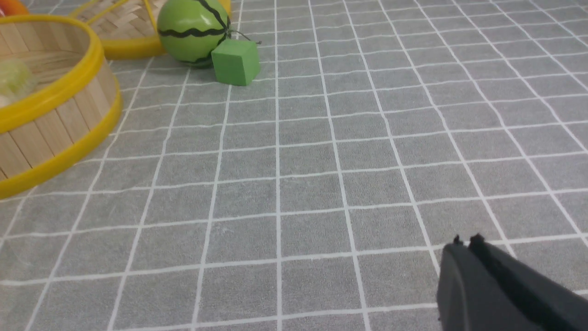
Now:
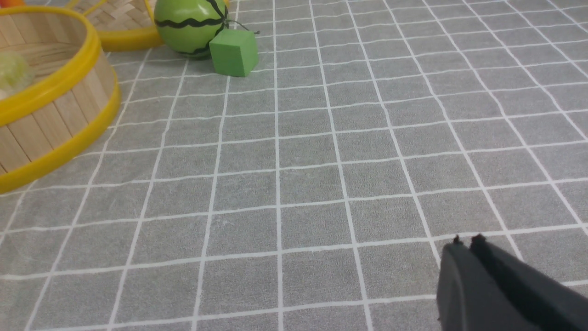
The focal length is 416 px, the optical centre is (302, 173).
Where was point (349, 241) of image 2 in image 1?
[348, 249]
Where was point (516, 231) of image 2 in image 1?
[515, 241]
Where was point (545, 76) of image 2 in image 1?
[545, 88]
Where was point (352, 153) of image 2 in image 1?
[352, 162]
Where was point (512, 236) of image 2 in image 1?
[512, 245]
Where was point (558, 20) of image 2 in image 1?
[557, 33]
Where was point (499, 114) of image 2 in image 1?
[498, 124]
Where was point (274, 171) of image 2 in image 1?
[274, 179]
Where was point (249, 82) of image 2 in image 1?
[250, 90]
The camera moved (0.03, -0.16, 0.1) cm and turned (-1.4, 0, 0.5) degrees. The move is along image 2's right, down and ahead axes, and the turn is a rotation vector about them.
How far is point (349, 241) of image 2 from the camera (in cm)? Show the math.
Match in image 1: (348, 249)
Lens distortion: small
Without the rotation = (348, 249) rotated by (1.4, 0, -0.5) degrees = (348, 238)
Parallax in y = 238 - 241 = -3 px, too small to triangulate
Depth by eye ~ 26.3 cm
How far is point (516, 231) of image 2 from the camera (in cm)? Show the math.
Match in image 1: (515, 241)
Lens distortion: small
Without the rotation = (515, 241) rotated by (1.4, 0, -0.5) degrees = (515, 229)
Parallax in y = 229 - 231 = -2 px, too small to triangulate
Depth by eye ~ 25.9 cm
